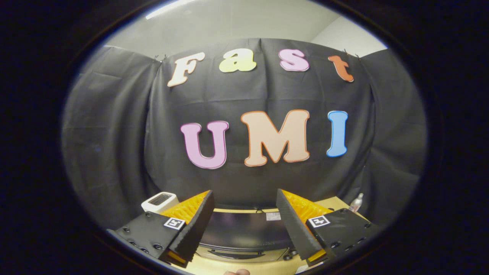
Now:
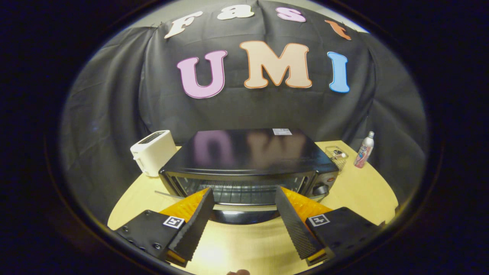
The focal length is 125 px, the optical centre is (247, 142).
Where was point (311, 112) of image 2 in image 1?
[307, 181]
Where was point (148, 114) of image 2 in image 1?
[154, 169]
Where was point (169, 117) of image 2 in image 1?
[173, 178]
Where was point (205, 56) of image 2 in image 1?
[207, 126]
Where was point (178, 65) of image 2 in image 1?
[181, 129]
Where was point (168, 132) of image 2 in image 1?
[174, 196]
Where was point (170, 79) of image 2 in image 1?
[174, 139]
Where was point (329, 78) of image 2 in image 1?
[327, 144]
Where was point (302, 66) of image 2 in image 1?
[301, 138]
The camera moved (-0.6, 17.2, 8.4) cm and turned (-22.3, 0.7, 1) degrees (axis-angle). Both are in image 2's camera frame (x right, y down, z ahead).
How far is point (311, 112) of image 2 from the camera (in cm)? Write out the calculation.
In image 1: (307, 181)
Lens distortion: too large to triangulate
Estimated depth: about 58.7 cm
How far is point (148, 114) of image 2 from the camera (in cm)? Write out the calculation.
In image 1: (154, 169)
Lens distortion: too large to triangulate
Estimated depth: about 62.5 cm
